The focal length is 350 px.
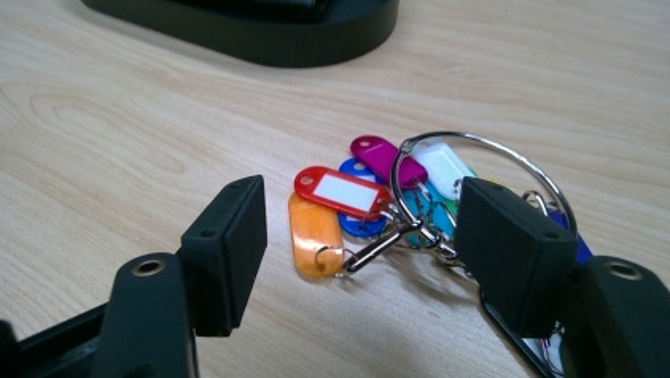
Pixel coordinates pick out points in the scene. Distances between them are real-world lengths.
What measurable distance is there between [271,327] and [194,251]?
7.5 centimetres

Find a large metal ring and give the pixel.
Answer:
(397, 173)

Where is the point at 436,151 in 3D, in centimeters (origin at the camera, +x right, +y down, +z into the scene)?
(5.2, -1.9, 17.6)

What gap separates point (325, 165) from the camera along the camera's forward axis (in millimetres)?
181

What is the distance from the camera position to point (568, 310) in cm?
6.8

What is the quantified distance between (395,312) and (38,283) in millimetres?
147

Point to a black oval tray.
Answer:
(276, 38)

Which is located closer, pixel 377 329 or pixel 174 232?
pixel 377 329

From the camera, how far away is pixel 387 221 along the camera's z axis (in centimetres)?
15.6

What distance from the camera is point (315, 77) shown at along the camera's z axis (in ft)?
0.74

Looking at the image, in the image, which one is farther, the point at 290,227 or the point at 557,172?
the point at 557,172

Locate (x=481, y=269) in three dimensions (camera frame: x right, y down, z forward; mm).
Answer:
(37, 20, 88)

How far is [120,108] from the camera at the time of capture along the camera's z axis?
0.676 ft

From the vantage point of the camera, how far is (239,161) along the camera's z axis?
0.598ft

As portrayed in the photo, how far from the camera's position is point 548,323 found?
0.07 metres

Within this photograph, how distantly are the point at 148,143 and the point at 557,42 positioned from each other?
28.8 cm

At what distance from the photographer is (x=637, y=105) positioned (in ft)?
0.70

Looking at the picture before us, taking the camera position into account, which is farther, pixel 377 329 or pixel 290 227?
pixel 290 227

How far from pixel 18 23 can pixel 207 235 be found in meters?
0.32
